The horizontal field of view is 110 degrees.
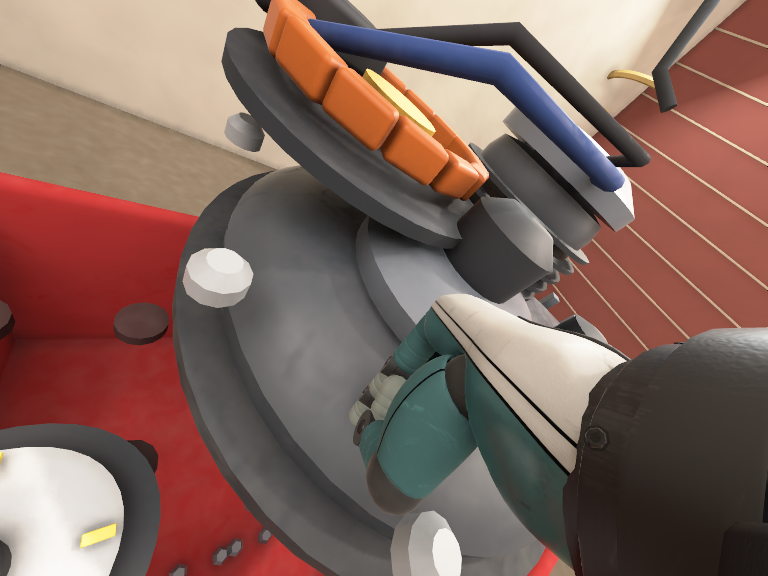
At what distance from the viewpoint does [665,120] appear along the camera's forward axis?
1.966 m

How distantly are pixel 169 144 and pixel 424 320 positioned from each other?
64.56 inches

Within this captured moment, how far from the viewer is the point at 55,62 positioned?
40.30 inches

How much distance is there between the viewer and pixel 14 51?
38.29 inches

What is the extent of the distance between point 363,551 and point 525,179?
0.510 m

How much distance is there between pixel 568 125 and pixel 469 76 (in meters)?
0.094

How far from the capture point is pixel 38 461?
20.5 cm

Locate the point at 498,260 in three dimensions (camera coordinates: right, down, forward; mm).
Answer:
(112, -27, 264)

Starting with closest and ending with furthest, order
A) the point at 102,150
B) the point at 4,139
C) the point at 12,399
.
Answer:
the point at 12,399 → the point at 4,139 → the point at 102,150

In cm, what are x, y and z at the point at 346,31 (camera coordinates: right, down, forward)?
(-3.3, -22.4, 23.5)

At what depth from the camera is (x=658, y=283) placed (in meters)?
1.912

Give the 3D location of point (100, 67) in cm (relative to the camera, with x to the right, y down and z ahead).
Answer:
(-112.6, -87.6, 107.1)

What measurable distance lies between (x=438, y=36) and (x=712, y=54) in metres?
2.995

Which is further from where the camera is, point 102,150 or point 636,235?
point 636,235

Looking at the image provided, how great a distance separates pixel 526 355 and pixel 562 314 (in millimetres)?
2734

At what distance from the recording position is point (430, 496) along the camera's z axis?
0.670 feet

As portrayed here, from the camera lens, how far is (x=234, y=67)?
0.209m

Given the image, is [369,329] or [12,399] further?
[12,399]

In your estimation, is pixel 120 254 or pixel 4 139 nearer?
pixel 120 254

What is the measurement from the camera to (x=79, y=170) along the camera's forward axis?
0.926m

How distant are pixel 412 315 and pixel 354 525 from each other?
16.7cm

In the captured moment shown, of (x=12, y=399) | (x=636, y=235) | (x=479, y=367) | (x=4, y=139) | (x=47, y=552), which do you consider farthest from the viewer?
(x=636, y=235)

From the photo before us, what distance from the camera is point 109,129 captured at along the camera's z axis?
1.098 meters
